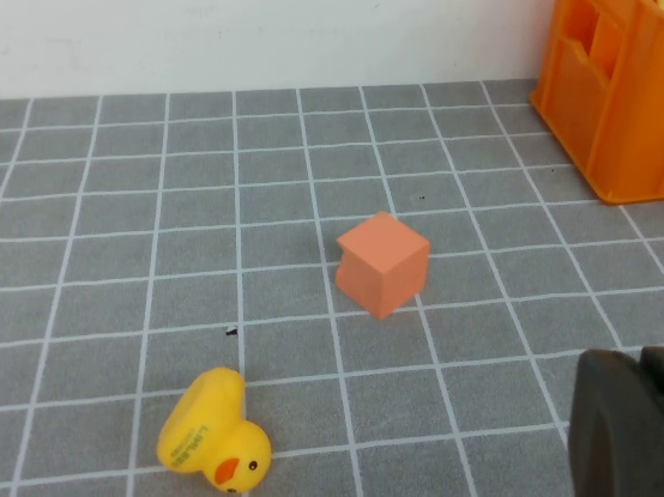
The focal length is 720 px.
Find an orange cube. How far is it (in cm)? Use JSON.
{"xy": [385, 256], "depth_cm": 37.2}
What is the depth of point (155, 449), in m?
0.33
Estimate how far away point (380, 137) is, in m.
0.52
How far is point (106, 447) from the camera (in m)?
0.33
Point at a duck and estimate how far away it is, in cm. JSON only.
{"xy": [204, 436], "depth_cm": 29.2}
